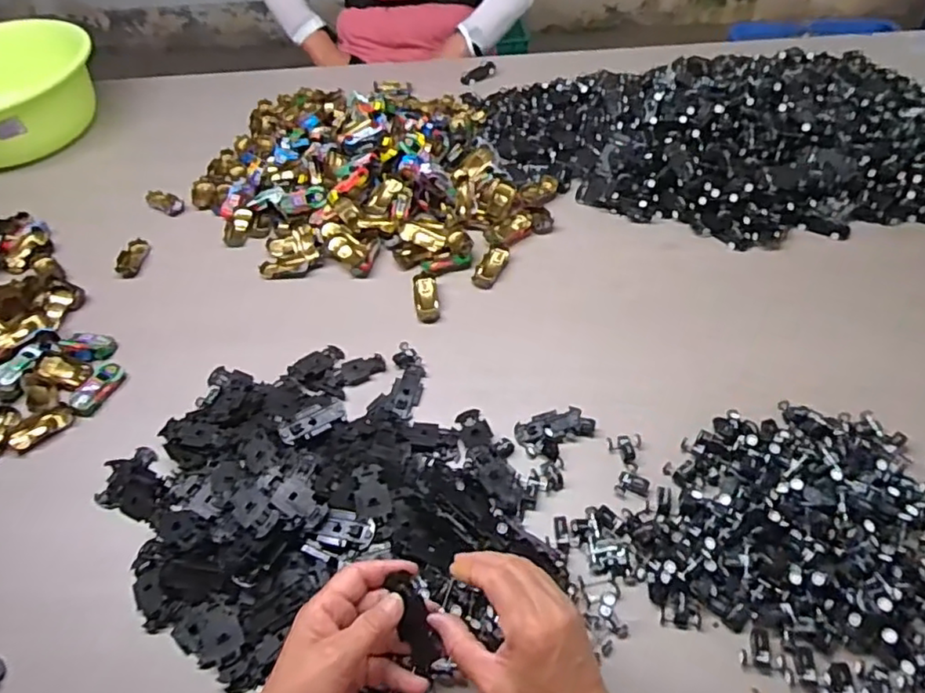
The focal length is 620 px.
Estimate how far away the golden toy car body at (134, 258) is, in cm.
82.5
